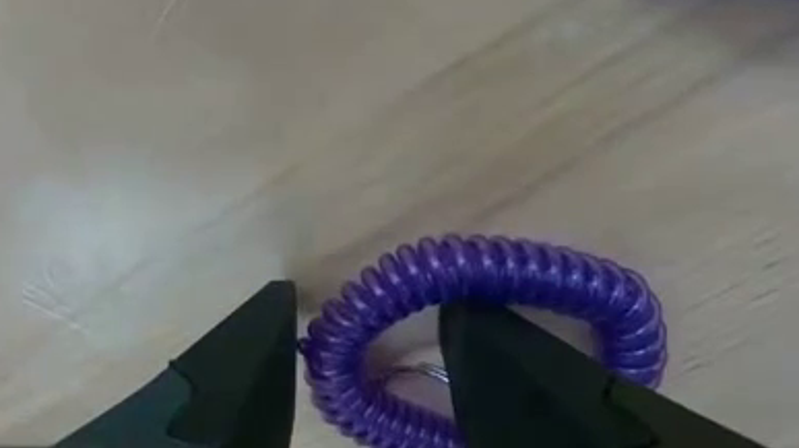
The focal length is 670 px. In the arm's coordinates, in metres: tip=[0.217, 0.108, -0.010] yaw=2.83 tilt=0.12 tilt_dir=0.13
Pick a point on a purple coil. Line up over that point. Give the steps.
Purple coil: at (490, 267)
Going straight down, the gripper lands at: (387, 319)
Gap right in the picture ≈ 0.013 m
Gap up in the picture ≈ 0.017 m
Picture right, in the arm's axes = (cos(yaw), sin(yaw)) = (cos(2.83), sin(2.83)) = (-0.952, 0.307)
Picture up, in the arm's axes = (-sin(yaw), cos(yaw)) = (-0.307, -0.952)
Move = gap right × picture right + gap up × picture up = 0.013 × (-0.952, 0.307) + 0.017 × (-0.307, -0.952) = (-0.018, -0.012) m
Goal = tip + move = (0.217, 0.108) + (-0.018, -0.012) = (0.199, 0.096) m
Distance to move = √((-0.018)² + (-0.012)²) = 0.022 m
Lined up before the move (within 0.02 m)? 0.022 ≥ 0.02, so no
